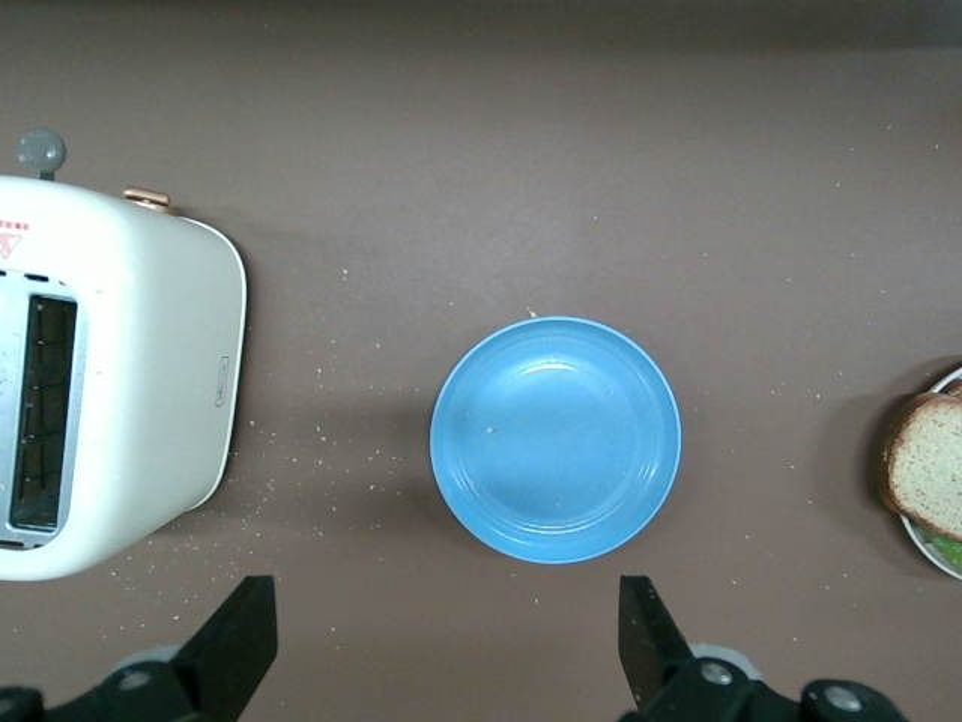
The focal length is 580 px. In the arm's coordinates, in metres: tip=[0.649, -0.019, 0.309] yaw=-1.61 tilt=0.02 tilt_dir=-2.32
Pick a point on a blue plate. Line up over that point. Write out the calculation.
Blue plate: at (556, 424)
Going straight down, the gripper lands at: (466, 406)
Gap right in the image ≈ 0.073 m
Gap up in the image ≈ -0.017 m
Image right, in the arm's axes = (cos(yaw), sin(yaw)) = (cos(-1.61), sin(-1.61)) = (-0.039, -0.999)
Image up, in the arm's axes = (-sin(yaw), cos(yaw)) = (0.999, -0.039)
Move = gap right * image right + gap up * image up = 0.073 * (-0.039, -0.999) + (-0.017) * (0.999, -0.039) = (-0.020, -0.072) m
Goal = tip + move = (0.649, -0.019) + (-0.020, -0.072) = (0.629, -0.091) m
Length of the move = sqrt((-0.020)^2 + (-0.072)^2) = 0.075 m
Already lined up (within 0.02 m)? 0.075 >= 0.02, so no
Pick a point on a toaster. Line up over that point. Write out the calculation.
Toaster: at (125, 294)
Going straight down, the gripper lands at: (466, 406)
Gap right in the image ≈ -0.180 m
Gap up in the image ≈ 0.089 m
Image right, in the arm's axes = (cos(yaw), sin(yaw)) = (cos(-1.61), sin(-1.61)) = (-0.039, -0.999)
Image up, in the arm's axes = (-sin(yaw), cos(yaw)) = (0.999, -0.039)
Move = gap right * image right + gap up * image up = -0.180 * (-0.039, -0.999) + 0.089 * (0.999, -0.039) = (0.096, 0.176) m
Goal = tip + move = (0.649, -0.019) + (0.096, 0.176) = (0.745, 0.157) m
Length of the move = sqrt(0.096^2 + 0.176^2) = 0.200 m
Already lined up (within 0.02 m)? 0.200 >= 0.02, so no
